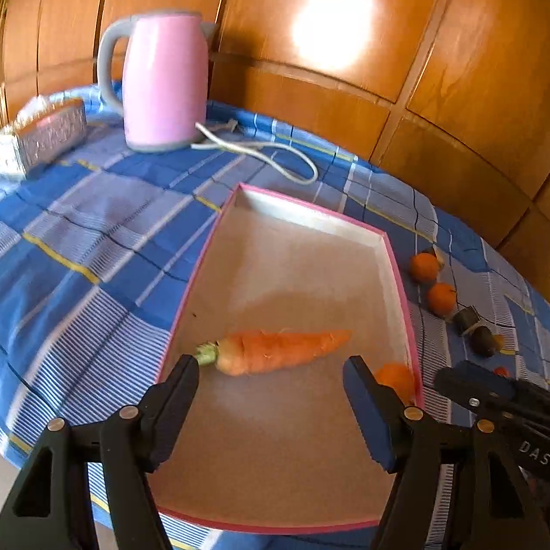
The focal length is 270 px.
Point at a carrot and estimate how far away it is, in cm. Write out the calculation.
Location: (272, 350)
Opposite edges: (270, 332), (274, 370)
Span in pixels = √((274 - 270)² + (370 - 332)²) = 38 px
Real span ≈ 2.5 cm
Distance from the camera = focal length × real span / span in pixels = 270 × 2.5 / 38 = 17.8 cm
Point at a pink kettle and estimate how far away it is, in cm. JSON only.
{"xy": [164, 77], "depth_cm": 27.1}
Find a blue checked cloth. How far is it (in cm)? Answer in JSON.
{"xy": [55, 246], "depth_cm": 21.0}
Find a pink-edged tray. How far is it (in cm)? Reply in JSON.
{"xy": [311, 212], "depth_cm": 29.4}
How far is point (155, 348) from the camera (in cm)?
18.4
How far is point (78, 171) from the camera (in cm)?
30.0
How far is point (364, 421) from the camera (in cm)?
8.3
